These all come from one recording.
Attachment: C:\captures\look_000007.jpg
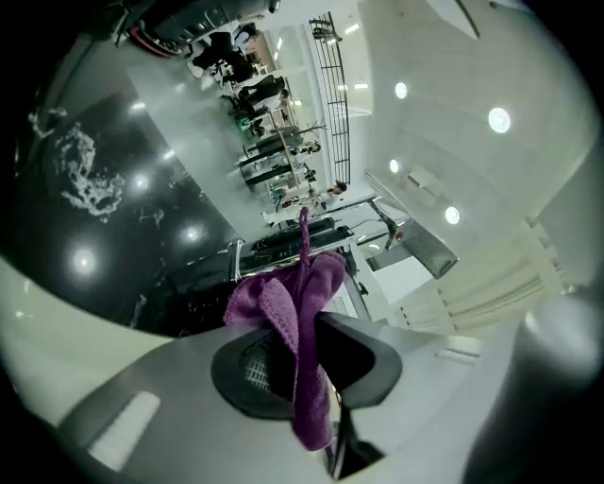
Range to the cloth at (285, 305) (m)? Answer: Depth: 0.1m.
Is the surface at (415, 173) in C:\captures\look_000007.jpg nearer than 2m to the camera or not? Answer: No.
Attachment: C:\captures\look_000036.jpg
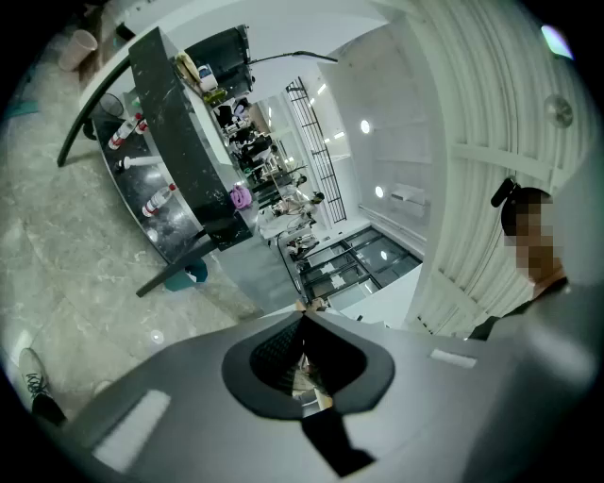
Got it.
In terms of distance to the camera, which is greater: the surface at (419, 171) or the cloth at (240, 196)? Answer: The surface at (419, 171) is further.
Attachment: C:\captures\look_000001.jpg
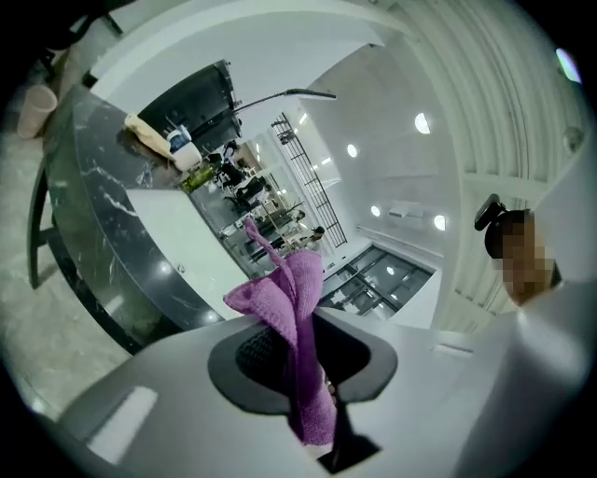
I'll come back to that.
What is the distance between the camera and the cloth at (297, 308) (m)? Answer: Roughly 0.1m from the viewpoint.
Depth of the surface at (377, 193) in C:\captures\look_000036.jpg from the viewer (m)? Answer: That's 5.9m.
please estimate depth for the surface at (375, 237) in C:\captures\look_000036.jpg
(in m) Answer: That's 6.1m.
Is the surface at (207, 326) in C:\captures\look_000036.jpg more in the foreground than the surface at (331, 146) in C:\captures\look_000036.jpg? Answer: Yes.
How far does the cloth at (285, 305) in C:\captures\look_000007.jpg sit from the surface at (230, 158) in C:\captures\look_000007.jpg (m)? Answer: Around 2.2m.
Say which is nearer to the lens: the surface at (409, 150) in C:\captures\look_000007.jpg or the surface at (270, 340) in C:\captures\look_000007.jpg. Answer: Pretty sure it's the surface at (270, 340) in C:\captures\look_000007.jpg.
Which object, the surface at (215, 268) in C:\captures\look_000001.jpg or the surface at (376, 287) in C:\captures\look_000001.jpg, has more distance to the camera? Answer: The farther one is the surface at (376, 287) in C:\captures\look_000001.jpg.
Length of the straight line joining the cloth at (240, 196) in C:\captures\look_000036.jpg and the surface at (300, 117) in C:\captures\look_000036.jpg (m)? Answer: 6.4m
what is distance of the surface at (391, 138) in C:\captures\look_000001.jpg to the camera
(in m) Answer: It's roughly 3.6m from the lens.
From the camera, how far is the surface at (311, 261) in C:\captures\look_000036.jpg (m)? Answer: It's about 6.5m away.
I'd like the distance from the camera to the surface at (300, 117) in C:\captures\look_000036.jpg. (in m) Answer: Around 4.6m.
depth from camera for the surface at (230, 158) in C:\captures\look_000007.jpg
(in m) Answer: Somewhere near 1.7m.
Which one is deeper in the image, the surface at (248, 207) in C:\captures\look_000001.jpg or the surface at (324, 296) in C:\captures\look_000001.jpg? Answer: My answer is the surface at (324, 296) in C:\captures\look_000001.jpg.
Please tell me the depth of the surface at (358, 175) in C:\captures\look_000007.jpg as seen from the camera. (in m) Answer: It's about 6.1m away.
